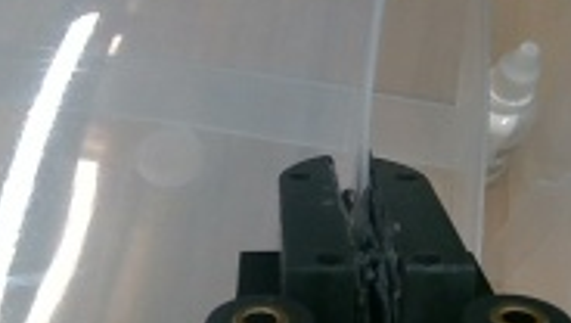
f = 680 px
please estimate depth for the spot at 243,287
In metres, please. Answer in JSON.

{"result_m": 0.097}

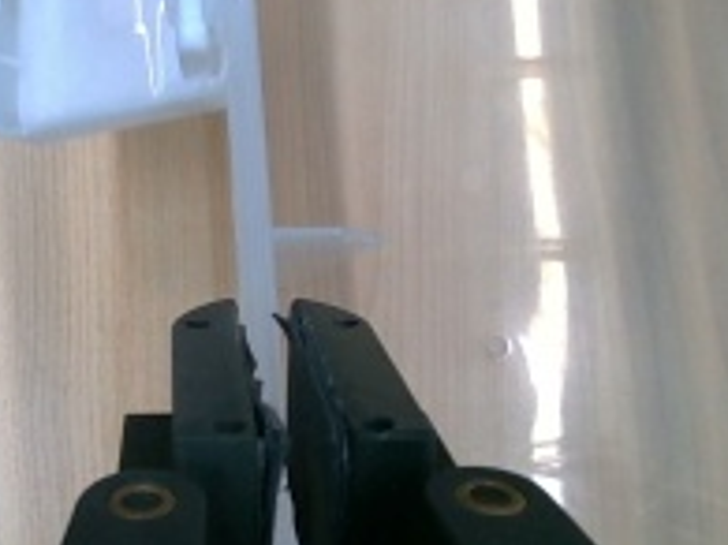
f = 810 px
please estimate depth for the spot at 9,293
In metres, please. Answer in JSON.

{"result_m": 0.202}

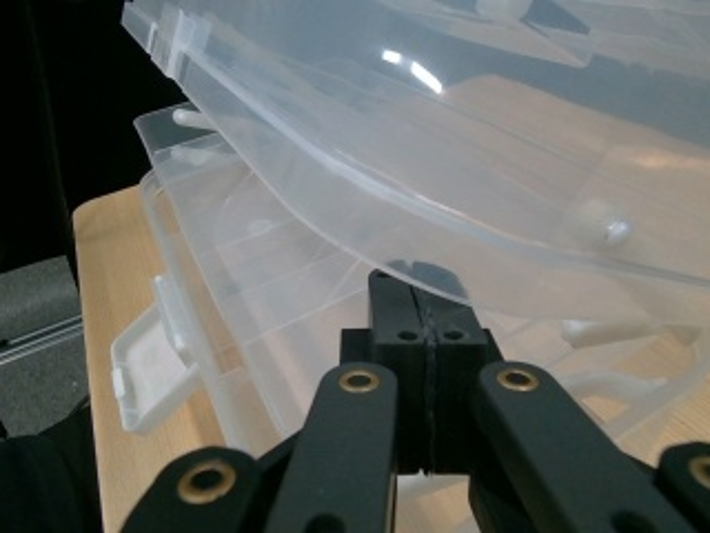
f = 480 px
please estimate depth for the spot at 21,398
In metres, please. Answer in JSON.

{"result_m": 1.205}

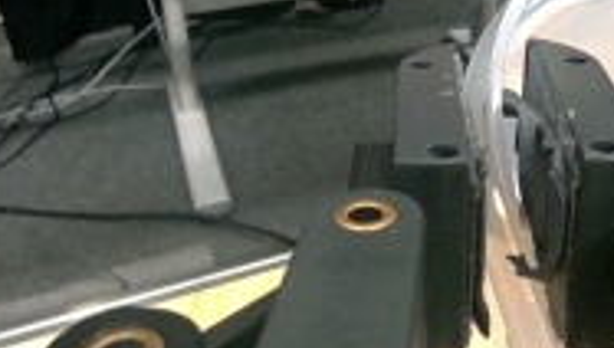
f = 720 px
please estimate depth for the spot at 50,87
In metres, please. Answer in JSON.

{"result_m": 1.830}

